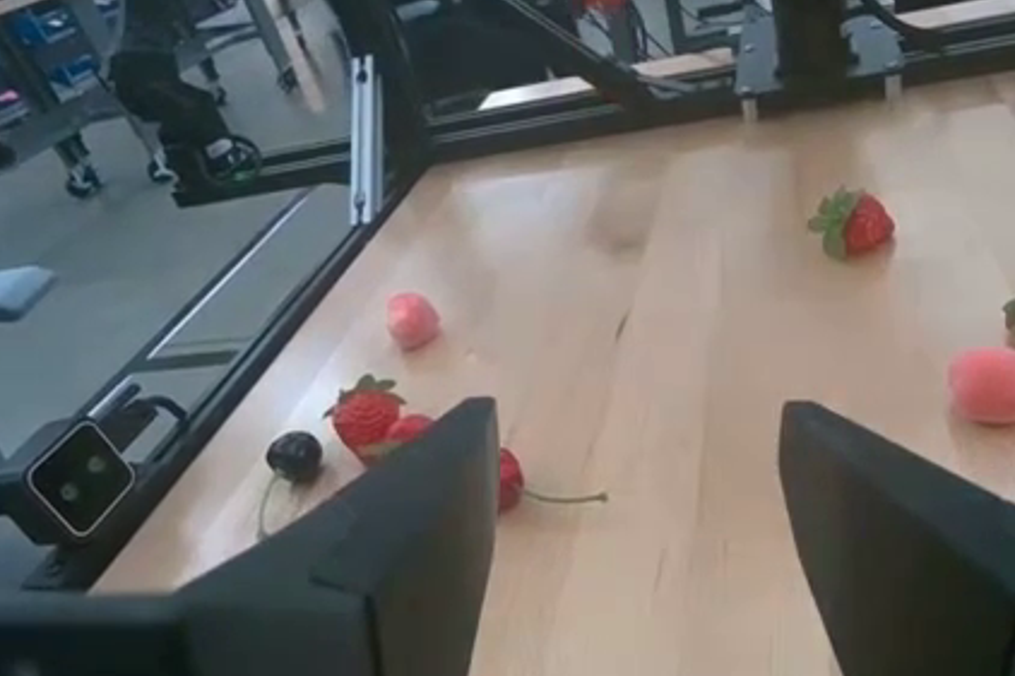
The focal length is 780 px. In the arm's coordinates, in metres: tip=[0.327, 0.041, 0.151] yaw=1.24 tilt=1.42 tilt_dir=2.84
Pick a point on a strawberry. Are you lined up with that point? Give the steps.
Strawberry: pixel (852, 220)
Where the gripper would land if it went straight down: below the image
Error right in the image ≈ 0.116 m
Error up in the image ≈ 0.306 m
Image right, in the arm's axes = (cos(yaw), sin(yaw)) = (cos(1.24), sin(1.24)) = (0.325, 0.946)
Image up, in the arm's axes = (-sin(yaw), cos(yaw)) = (-0.946, 0.325)
Move = error right × image right + error up × image up = 0.116 × (0.325, 0.946) + 0.306 × (-0.946, 0.325) = (-0.252, 0.209) m
Goal = tip + move = (0.327, 0.041) + (-0.252, 0.209) = (0.075, 0.250) m
Distance to move = √((-0.252)² + 0.209²) = 0.327 m
Lined up (within 0.02 m)? 0.327 ≥ 0.02, so no
